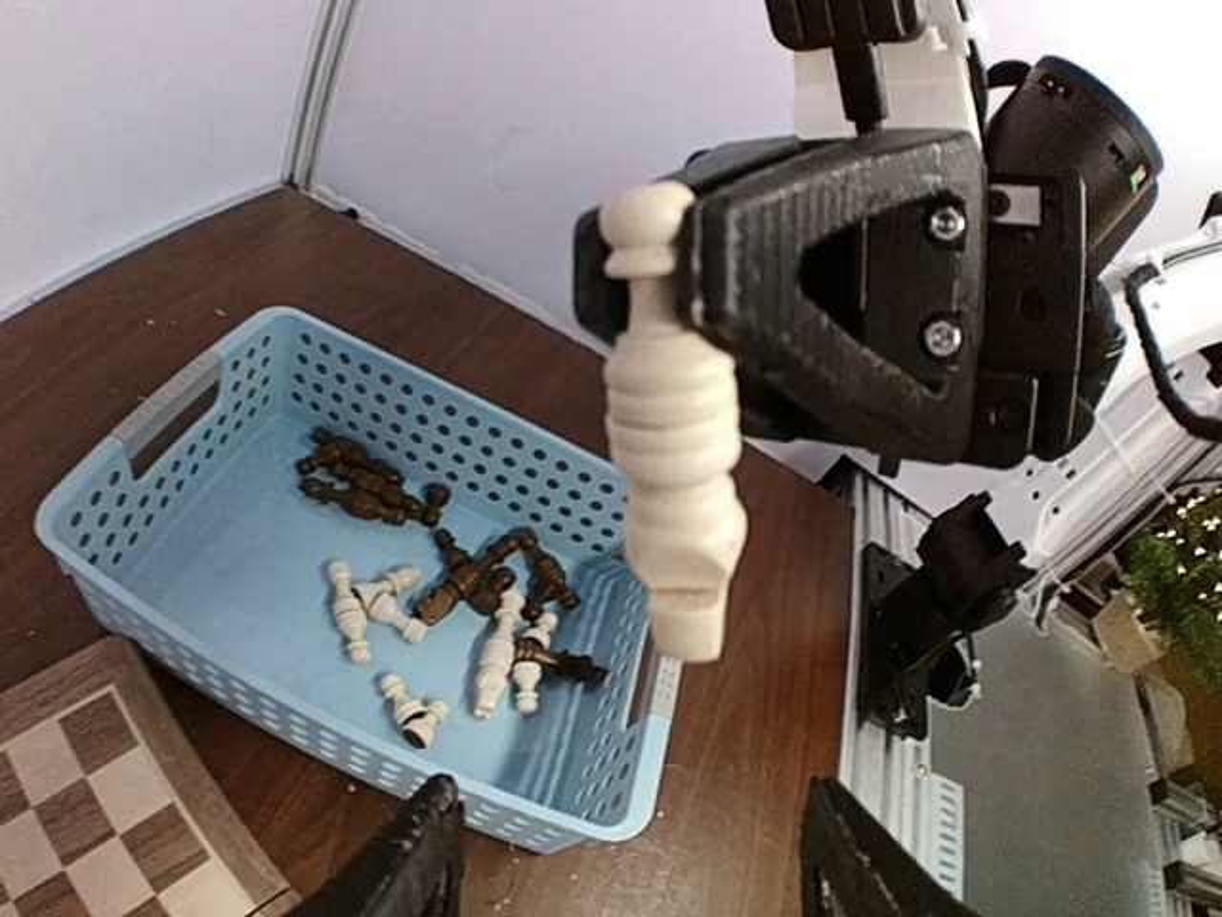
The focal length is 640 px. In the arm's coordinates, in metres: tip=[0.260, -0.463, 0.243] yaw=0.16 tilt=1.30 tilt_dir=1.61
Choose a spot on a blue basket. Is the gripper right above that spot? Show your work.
Blue basket: at (197, 554)
Where the gripper would land: below the picture
Gap right in the picture ~ -0.170 m
Gap up in the picture ~ 0.160 m
Picture right, in the arm's axes = (cos(yaw), sin(yaw)) = (cos(0.16), sin(0.16)) = (0.987, 0.159)
Picture up, in the arm's axes = (-sin(yaw), cos(yaw)) = (-0.159, 0.987)
Move = gap right * picture right + gap up * picture up = -0.170 * (0.987, 0.159) + 0.160 * (-0.159, 0.987) = (-0.193, 0.131) m
Target = tip + move = (0.260, -0.463) + (-0.193, 0.131) = (0.067, -0.332) m
Distance to move = sqrt((-0.193)**2 + 0.131**2) = 0.233 m
Lined up (within 0.02 m)? 0.233 >= 0.02, so no
